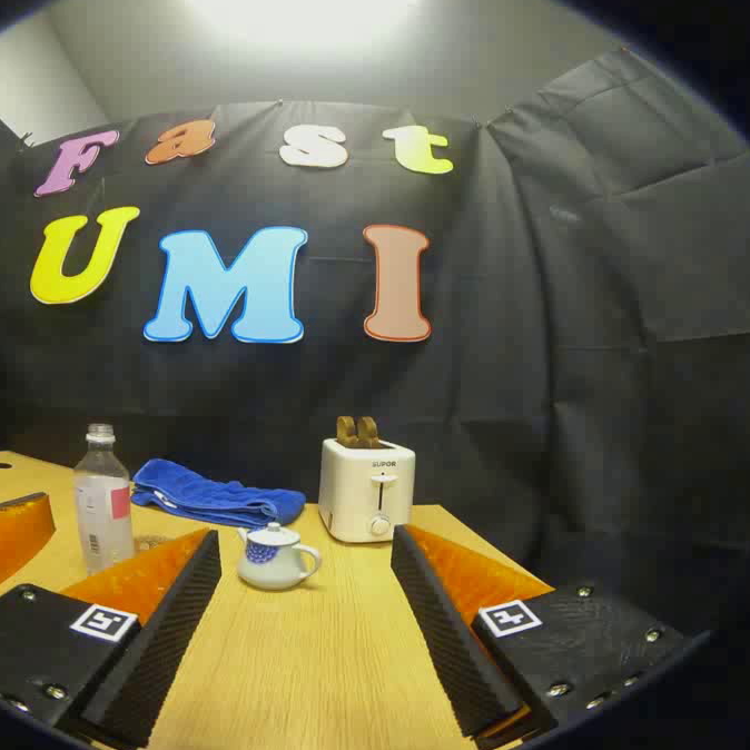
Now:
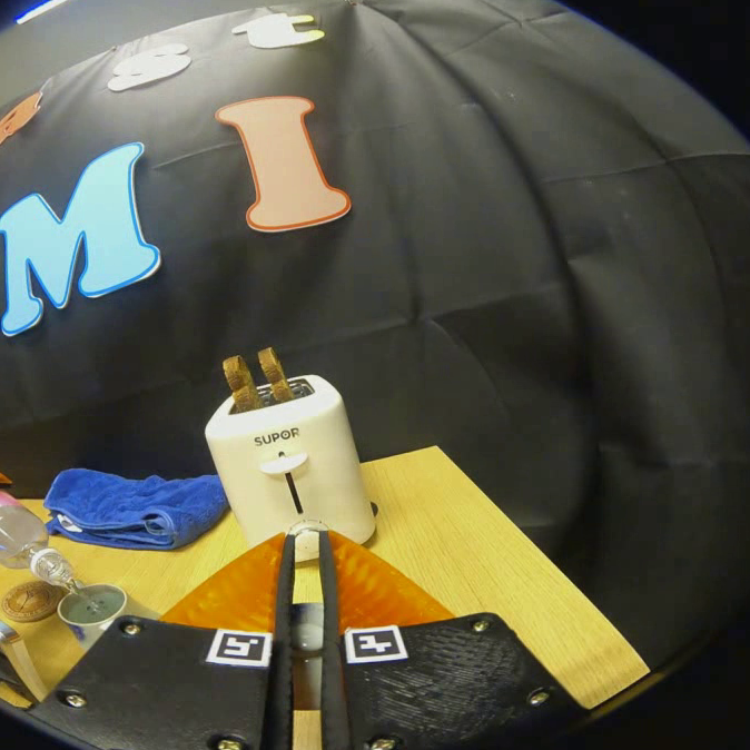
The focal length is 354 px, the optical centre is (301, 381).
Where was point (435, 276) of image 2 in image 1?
[469, 393]
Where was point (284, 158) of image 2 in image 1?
[399, 285]
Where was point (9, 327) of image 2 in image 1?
[152, 333]
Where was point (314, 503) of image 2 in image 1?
[383, 506]
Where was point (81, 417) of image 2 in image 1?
[190, 423]
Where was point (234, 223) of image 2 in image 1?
[354, 322]
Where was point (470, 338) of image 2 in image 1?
[478, 438]
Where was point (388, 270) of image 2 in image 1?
[441, 383]
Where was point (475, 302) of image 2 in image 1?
[489, 415]
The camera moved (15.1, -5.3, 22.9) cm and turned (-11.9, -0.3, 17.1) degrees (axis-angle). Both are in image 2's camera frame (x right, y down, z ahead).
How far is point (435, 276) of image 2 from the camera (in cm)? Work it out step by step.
In image 1: (469, 393)
Lens distortion: too large to triangulate
Estimated depth ≈ 47.0 cm
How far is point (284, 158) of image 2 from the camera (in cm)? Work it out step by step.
In image 1: (399, 285)
Lens distortion: too large to triangulate
Estimated depth ≈ 45.6 cm
